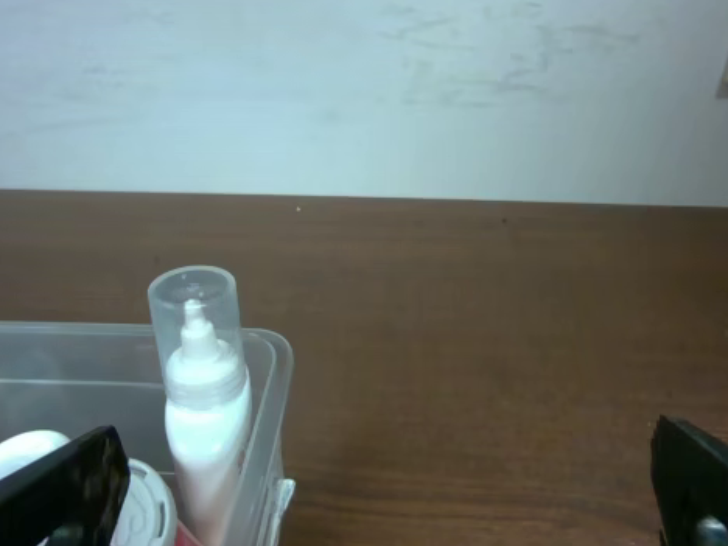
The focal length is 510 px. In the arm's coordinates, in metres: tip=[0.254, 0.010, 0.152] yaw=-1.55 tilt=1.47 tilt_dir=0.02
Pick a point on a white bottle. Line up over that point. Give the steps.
White bottle: at (209, 394)
Where the gripper would land: below the picture
Gap right in the picture ~ -0.058 m
Gap up in the picture ~ 0.071 m
Picture right, in the arm's axes = (cos(yaw), sin(yaw)) = (cos(-1.55), sin(-1.55)) = (0.021, -1.000)
Picture up, in the arm's axes = (-sin(yaw), cos(yaw)) = (1.000, 0.021)
Move = gap right * picture right + gap up * picture up = -0.058 * (0.021, -1.000) + 0.071 * (1.000, 0.021) = (0.070, 0.059) m
Target = tip + move = (0.254, 0.010) + (0.070, 0.059) = (0.324, 0.069) m
Distance to move = sqrt(0.070**2 + 0.059**2) = 0.092 m
Lined up before moving (within 0.02 m)? 0.092 >= 0.02, so no
